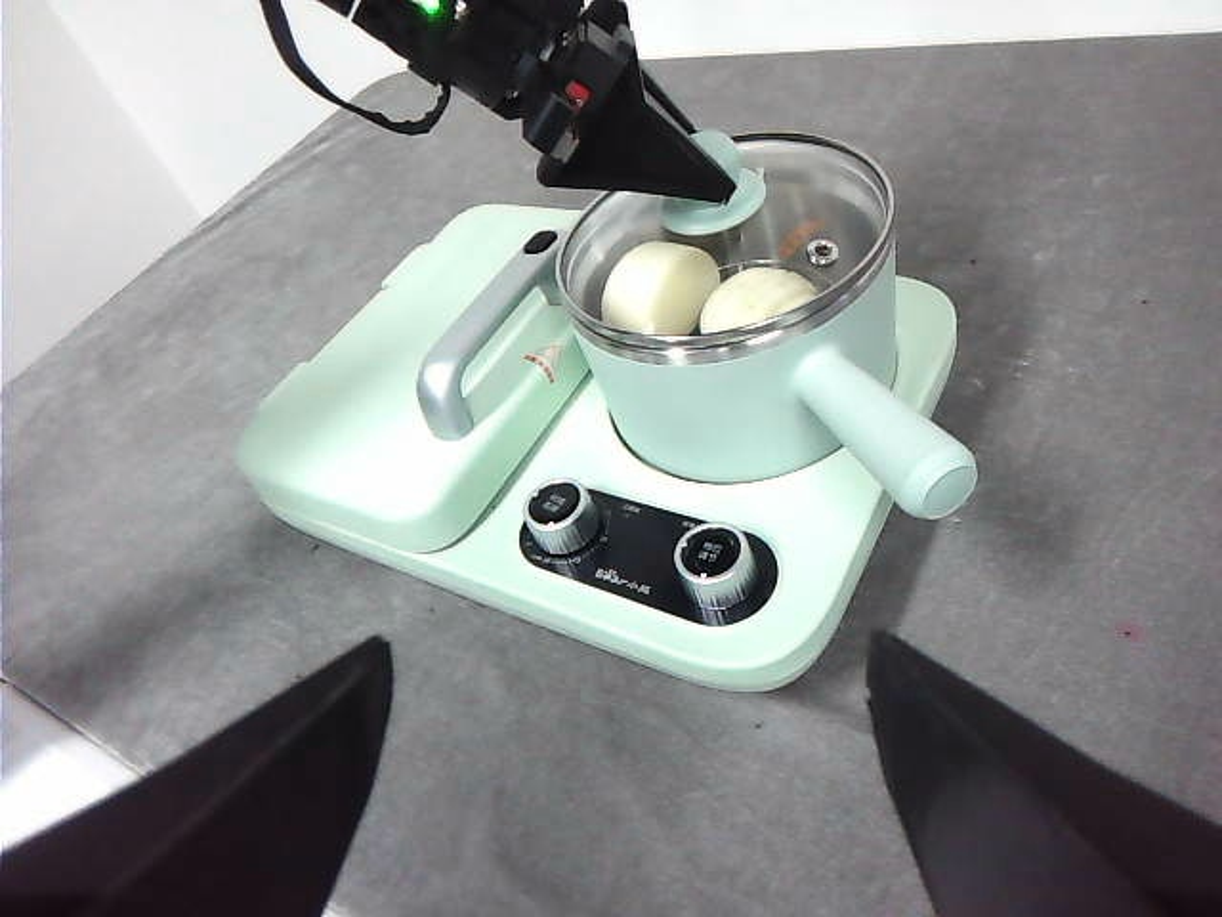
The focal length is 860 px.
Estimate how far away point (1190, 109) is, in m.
0.593
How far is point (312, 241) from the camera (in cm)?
84.4
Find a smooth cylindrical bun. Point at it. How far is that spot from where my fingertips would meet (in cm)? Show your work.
Where the fingertips would meet: pixel (633, 662), depth: about 12.3 cm
Smooth cylindrical bun: pixel (659, 285), depth: about 42.2 cm
Forward = object depth - fingertip depth = 42.2 - 12.3 = 29.9 cm
Right of the fingertips: about 1.5 cm
Down from the fingertips: about -11.3 cm
Distance = sqrt(forward^2 + right^2 + down^2) = sqrt(29.9^2 + 1.5^2 + (-11.3)^2) = 32.0 cm
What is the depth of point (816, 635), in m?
0.353
